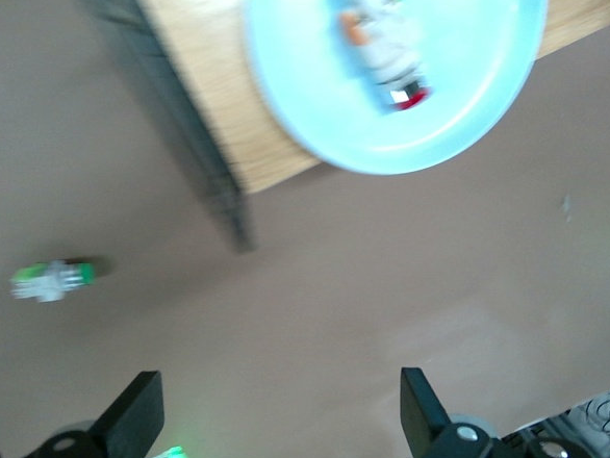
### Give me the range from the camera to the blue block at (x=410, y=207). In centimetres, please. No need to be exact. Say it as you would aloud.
no blue block in view

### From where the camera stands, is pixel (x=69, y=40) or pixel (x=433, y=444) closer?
pixel (x=433, y=444)

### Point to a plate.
(x=474, y=98)

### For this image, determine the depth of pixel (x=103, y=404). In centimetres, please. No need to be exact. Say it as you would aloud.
fifty-four centimetres

